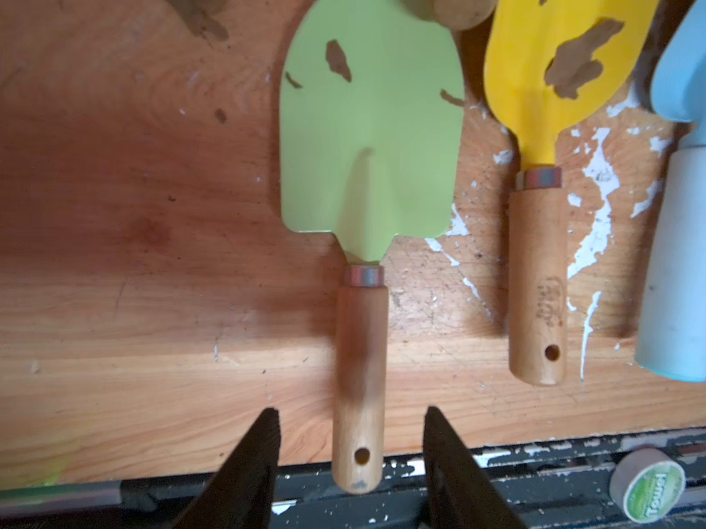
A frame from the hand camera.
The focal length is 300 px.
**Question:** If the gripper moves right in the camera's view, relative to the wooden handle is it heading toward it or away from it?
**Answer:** toward it

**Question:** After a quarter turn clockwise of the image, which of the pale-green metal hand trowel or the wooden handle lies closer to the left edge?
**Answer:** the wooden handle

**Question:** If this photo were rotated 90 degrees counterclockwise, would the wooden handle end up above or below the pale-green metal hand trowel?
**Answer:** above

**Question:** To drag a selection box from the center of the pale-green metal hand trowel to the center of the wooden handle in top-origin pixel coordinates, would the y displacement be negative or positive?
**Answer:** positive

